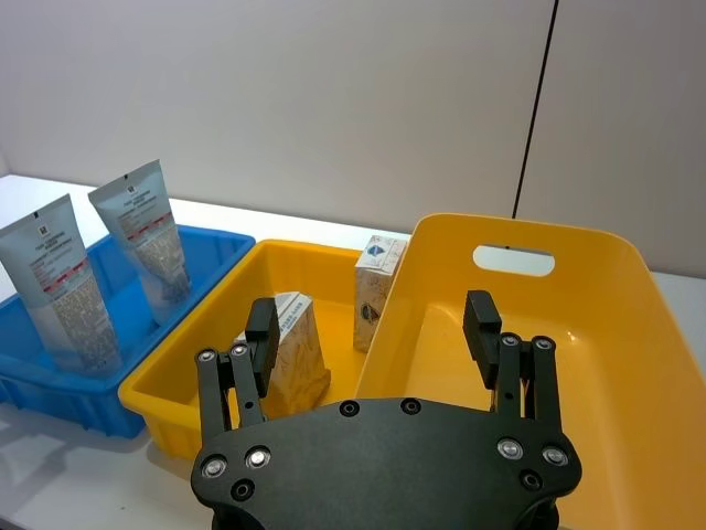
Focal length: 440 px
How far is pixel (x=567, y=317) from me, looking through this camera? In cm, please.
45.9 cm.
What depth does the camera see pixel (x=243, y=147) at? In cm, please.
65.9 cm.
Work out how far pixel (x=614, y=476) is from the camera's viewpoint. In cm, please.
32.7 cm.
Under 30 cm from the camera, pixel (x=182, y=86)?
Nope.
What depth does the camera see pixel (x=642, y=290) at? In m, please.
0.352 m.
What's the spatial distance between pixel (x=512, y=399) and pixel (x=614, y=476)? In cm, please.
26.7 cm.
